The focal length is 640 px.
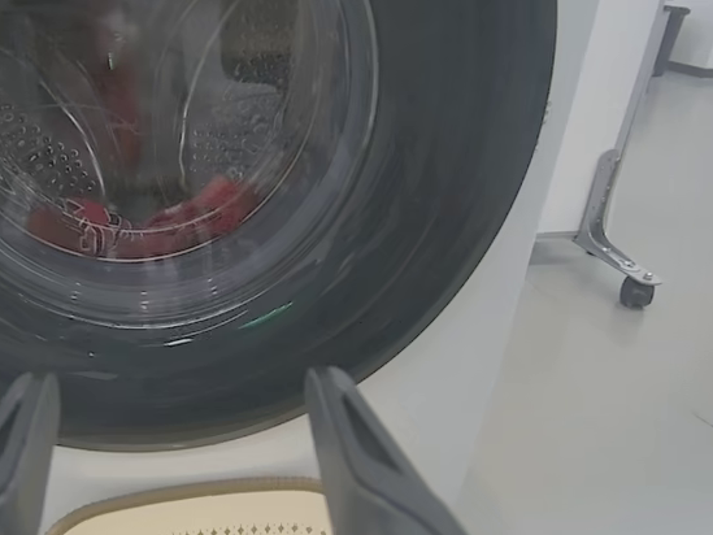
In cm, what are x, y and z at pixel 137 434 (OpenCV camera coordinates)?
(-13.5, 10.6, 38.0)

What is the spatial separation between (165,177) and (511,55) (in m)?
0.201

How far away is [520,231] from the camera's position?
43.7cm

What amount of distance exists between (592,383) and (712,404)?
14.6 centimetres

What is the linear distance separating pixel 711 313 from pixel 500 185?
992 millimetres

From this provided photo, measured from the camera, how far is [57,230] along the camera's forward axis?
38.2cm

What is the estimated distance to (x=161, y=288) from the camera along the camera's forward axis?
39.4cm

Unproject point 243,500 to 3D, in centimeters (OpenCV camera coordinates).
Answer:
(-8.7, 18.7, 49.7)

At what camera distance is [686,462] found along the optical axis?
2.899 ft

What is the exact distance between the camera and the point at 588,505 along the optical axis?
31.68 inches

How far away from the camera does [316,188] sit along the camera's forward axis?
0.395m

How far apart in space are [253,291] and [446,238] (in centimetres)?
11.4

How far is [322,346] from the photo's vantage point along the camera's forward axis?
394 millimetres

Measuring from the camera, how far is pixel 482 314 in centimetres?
46.3

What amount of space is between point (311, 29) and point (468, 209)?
0.135 metres

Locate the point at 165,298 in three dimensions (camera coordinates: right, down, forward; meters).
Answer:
(-0.119, 0.019, 0.392)

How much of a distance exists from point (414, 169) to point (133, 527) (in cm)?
34.5

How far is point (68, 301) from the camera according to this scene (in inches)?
14.87
